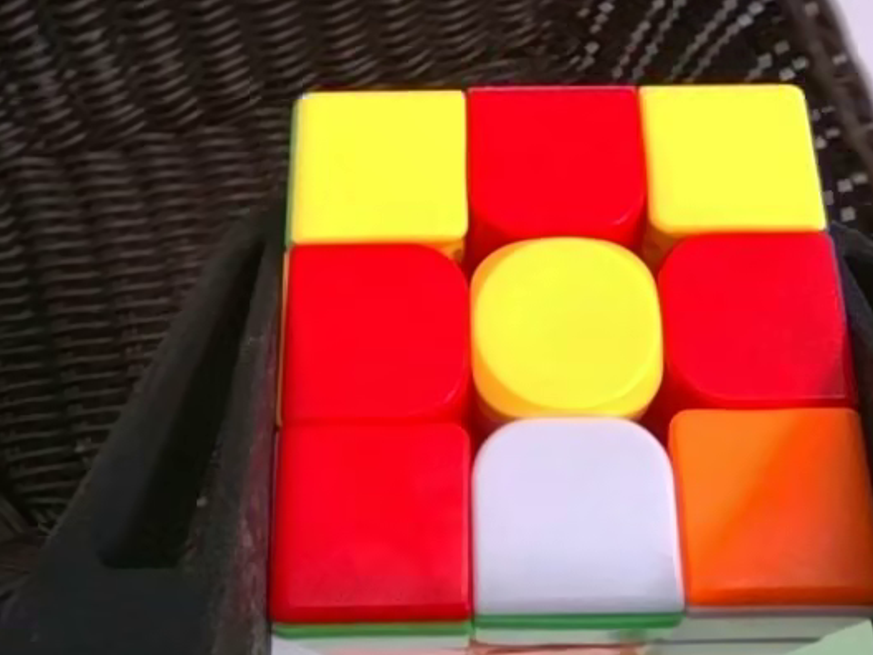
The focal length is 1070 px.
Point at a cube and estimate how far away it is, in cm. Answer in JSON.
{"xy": [376, 191], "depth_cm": 12.1}
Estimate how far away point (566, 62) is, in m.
0.398
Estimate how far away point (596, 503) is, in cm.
10.5
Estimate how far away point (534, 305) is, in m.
0.115
